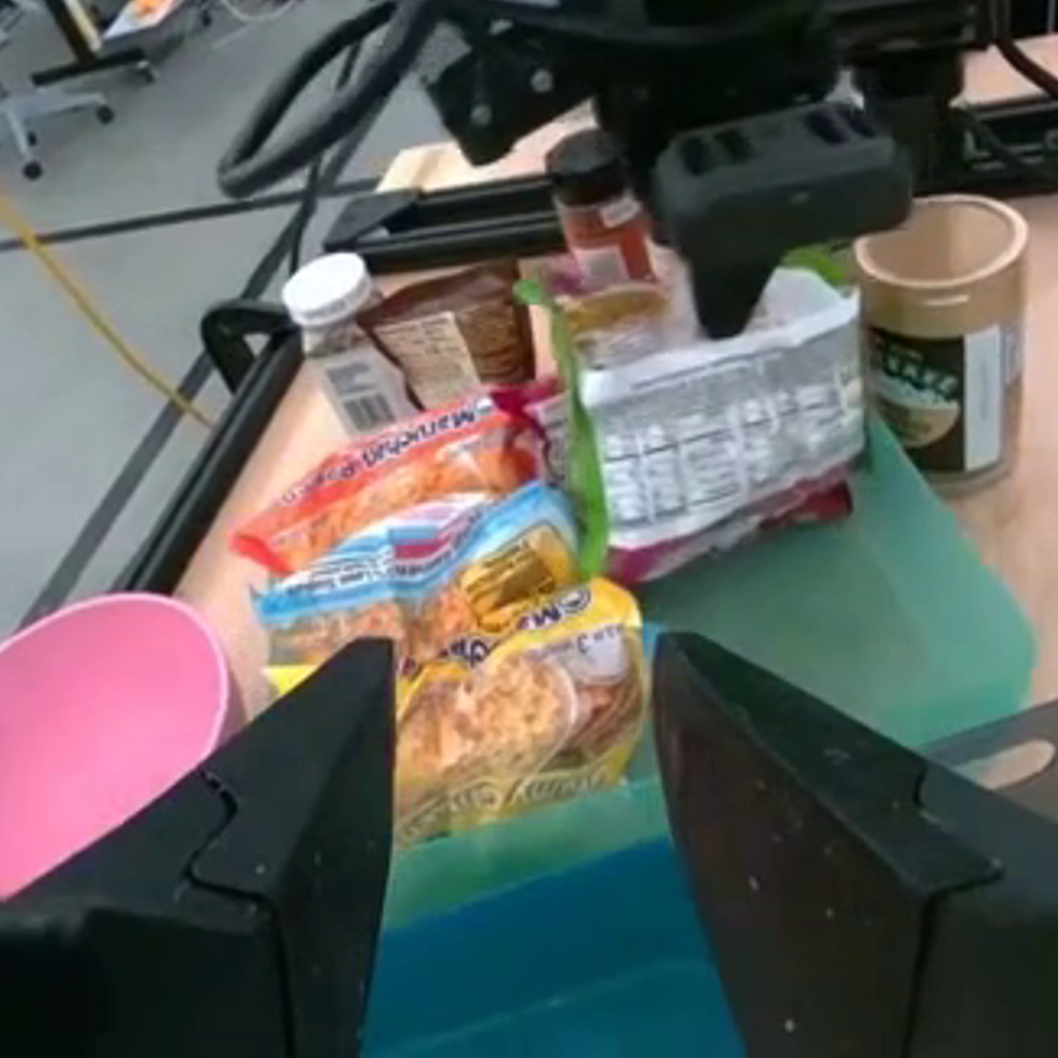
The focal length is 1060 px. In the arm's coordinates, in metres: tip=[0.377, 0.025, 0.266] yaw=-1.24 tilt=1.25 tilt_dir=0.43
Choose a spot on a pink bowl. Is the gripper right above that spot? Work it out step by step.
Pink bowl: at (89, 712)
Going straight down, the gripper lands: below the image
Gap right in the image: about -0.240 m
Gap up in the image: about 0.233 m
Image right, in the arm's axes = (cos(yaw), sin(yaw)) = (cos(-1.24), sin(-1.24)) = (0.325, -0.946)
Image up, in the arm's axes = (-sin(yaw), cos(yaw)) = (0.946, 0.325)
Move = gap right * image right + gap up * image up = -0.240 * (0.325, -0.946) + 0.233 * (0.946, 0.325) = (0.142, 0.303) m
New position = tip + move = (0.377, 0.025) + (0.142, 0.303) = (0.519, 0.328) m
Length of the move = sqrt(0.142^2 + 0.303^2) = 0.335 m
Lined up (within 0.02 m)? 0.335 >= 0.02, so no
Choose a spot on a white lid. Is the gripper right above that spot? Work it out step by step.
White lid: at (326, 293)
Going straight down, the gripper lands: below the image
Gap right in the image: about -0.105 m
Gap up in the image: about 0.397 m
Image right, in the arm's axes = (cos(yaw), sin(yaw)) = (cos(-1.24), sin(-1.24)) = (0.325, -0.946)
Image up, in the arm's axes = (-sin(yaw), cos(yaw)) = (0.946, 0.325)
Move = gap right * image right + gap up * image up = -0.105 * (0.325, -0.946) + 0.397 * (0.946, 0.325) = (0.341, 0.228) m
New position = tip + move = (0.377, 0.025) + (0.341, 0.228) = (0.718, 0.253) m
Length of the move = sqrt(0.341^2 + 0.228^2) = 0.410 m
Lined up (within 0.02 m)? 0.410 >= 0.02, so no
